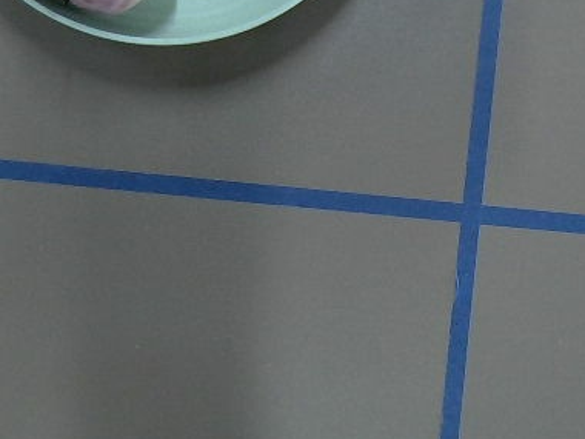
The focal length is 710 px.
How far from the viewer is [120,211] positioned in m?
0.377

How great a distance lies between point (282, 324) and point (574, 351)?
0.515 feet

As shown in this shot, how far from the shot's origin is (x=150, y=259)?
0.376 metres

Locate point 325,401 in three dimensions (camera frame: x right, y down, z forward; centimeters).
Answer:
(1.8, 9.6, 37.3)

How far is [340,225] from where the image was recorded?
0.374 metres

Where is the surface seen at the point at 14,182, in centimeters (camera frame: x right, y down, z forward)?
(-14.4, -1.9, 37.9)

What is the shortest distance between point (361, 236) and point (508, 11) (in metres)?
0.141

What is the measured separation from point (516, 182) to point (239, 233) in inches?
5.86

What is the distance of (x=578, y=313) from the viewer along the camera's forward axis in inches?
14.55

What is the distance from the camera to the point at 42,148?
379mm

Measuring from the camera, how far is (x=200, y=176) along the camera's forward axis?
376 mm

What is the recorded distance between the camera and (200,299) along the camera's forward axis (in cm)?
37.5

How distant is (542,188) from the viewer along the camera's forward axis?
14.60 inches

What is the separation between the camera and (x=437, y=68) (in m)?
0.373

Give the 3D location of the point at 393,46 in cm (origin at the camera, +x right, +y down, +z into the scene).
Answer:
(5.3, -9.0, 37.4)

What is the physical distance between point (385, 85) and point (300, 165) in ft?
0.201

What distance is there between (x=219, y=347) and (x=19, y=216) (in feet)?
0.407

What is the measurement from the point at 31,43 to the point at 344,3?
163 mm
